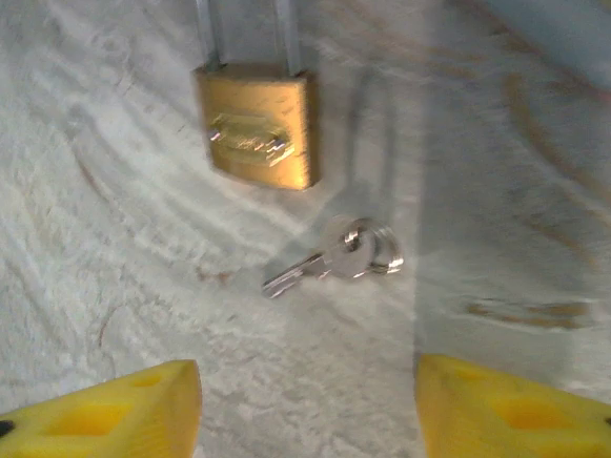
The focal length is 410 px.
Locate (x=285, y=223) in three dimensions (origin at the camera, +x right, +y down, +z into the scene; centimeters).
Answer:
(-0.5, -0.2, 10.9)

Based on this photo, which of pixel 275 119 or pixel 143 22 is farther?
pixel 143 22

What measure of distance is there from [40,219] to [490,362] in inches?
6.15

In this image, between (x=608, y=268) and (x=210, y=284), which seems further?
(x=210, y=284)

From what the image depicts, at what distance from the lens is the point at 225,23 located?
11.3 cm

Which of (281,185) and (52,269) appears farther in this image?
(52,269)

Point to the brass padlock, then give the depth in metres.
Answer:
(259, 127), 0.093 metres

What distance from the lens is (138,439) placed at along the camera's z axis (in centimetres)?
6.3

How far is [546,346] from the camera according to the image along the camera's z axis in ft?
0.280

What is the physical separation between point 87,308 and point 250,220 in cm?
7.5

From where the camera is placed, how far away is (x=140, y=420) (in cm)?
6.6

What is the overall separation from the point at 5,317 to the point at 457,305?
0.172 metres

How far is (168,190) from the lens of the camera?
0.125 m

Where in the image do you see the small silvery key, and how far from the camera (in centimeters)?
(334, 257), 10.4 centimeters

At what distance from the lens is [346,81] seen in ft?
0.328

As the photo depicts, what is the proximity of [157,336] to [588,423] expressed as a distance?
0.371 ft

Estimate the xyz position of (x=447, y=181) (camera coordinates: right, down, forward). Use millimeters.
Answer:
(32, -11, 92)

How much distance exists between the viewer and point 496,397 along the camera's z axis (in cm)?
7.2

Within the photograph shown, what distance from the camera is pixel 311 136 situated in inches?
3.73
